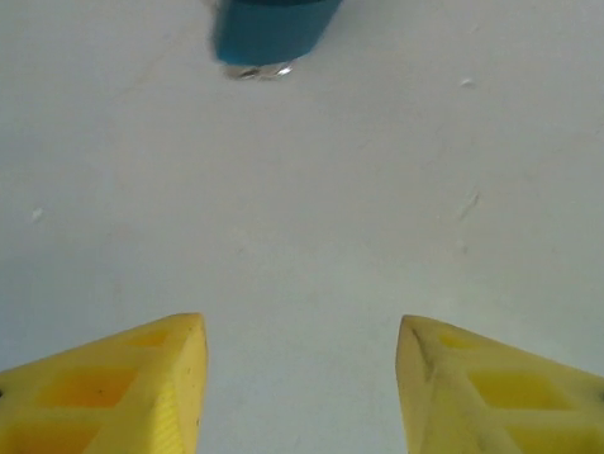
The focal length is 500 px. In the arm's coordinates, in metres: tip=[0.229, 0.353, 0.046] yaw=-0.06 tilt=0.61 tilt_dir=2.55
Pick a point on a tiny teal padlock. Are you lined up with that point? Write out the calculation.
Tiny teal padlock: at (279, 12)
Spot straight below the gripper: (375, 276)
Error right in the image ≈ -0.011 m
Error up in the image ≈ 0.061 m
Image right, in the arm's axes = (cos(yaw), sin(yaw)) = (cos(-0.06), sin(-0.06)) = (0.998, -0.060)
Image up, in the arm's axes = (-sin(yaw), cos(yaw)) = (0.060, 0.998)
Move = error right · image right + error up · image up = -0.011 · (0.998, -0.060) + 0.061 · (0.060, 0.998) = (-0.007, 0.062) m
Target = tip + move = (0.229, 0.353) + (-0.007, 0.062) = (0.222, 0.415) m
Distance to move = √((-0.007)² + 0.062²) = 0.062 m
Lined up (within 0.02 m)? 0.062 ≥ 0.02, so no
